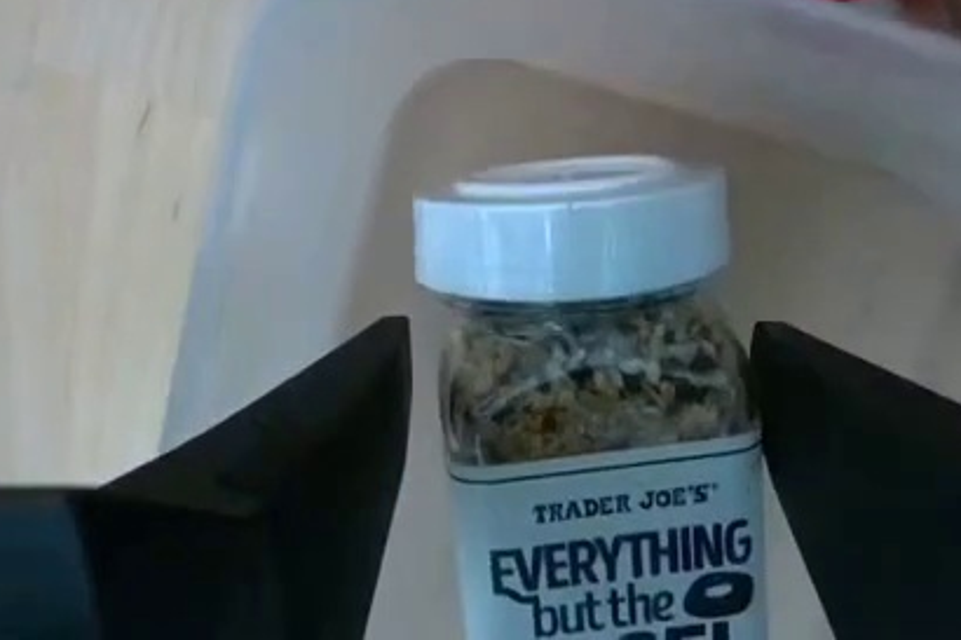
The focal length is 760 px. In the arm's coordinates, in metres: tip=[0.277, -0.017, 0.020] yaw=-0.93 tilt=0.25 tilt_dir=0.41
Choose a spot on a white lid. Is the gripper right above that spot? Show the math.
White lid: at (570, 223)
Where the gripper would land: (564, 357)
Gap right in the picture ≈ -0.002 m
Gap up in the picture ≈ 0.022 m
Picture right, in the arm's axes = (cos(yaw), sin(yaw)) = (cos(-0.93), sin(-0.93)) = (0.598, -0.802)
Picture up, in the arm's axes = (-sin(yaw), cos(yaw)) = (0.802, 0.598)
Move = gap right × picture right + gap up × picture up = -0.002 × (0.598, -0.802) + 0.022 × (0.802, 0.598) = (0.016, 0.015) m
New position = tip + move = (0.277, -0.017) + (0.016, 0.015) = (0.293, -0.002) m
Length of the move = √(0.016² + 0.015²) = 0.022 m
Lined up (within 0.02 m)? 0.022 ≥ 0.02, so no
